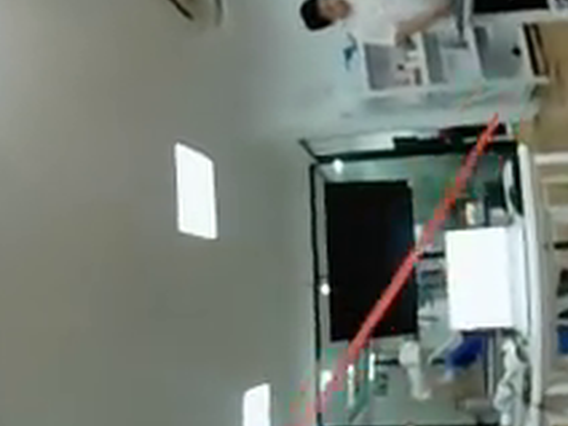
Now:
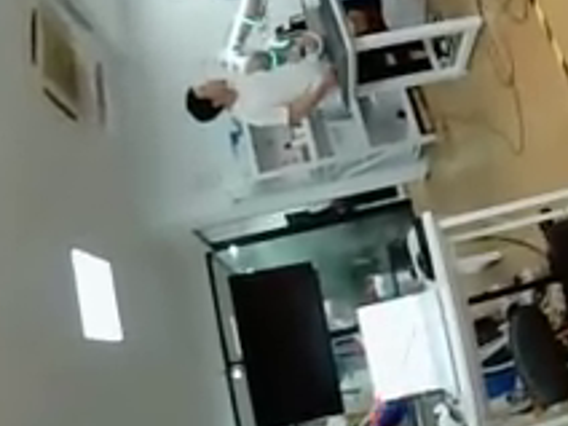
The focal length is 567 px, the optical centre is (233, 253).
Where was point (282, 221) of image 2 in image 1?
[389, 142]
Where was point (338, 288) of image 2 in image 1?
[432, 213]
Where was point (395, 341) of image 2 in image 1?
[477, 273]
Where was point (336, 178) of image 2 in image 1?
[446, 106]
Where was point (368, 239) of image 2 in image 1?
[469, 172]
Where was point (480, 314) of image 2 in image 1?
[567, 265]
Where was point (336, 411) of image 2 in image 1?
[409, 333]
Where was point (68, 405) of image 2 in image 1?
[152, 295]
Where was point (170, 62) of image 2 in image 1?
out of view
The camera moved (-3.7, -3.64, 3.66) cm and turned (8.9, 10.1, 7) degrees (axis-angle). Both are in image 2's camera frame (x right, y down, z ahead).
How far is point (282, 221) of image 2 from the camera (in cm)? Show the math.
Match in image 1: (389, 142)
Lens distortion: too large to triangulate
Depth ≈ 607.1 cm
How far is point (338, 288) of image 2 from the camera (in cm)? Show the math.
Match in image 1: (432, 213)
Lens distortion: too large to triangulate
Depth ≈ 589.6 cm
